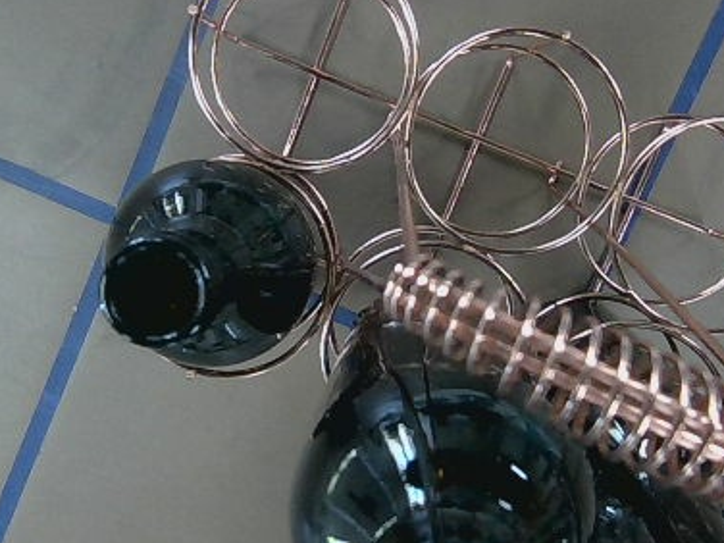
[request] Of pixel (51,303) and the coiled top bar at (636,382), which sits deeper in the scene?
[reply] pixel (51,303)
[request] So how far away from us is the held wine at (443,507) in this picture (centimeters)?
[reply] about 16.9 cm
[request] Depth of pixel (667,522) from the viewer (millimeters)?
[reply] about 266 mm
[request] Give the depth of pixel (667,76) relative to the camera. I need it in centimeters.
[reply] about 44.5 cm
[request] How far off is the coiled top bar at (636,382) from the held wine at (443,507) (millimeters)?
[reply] about 44 mm
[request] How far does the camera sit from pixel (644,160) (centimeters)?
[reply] about 43.7 cm
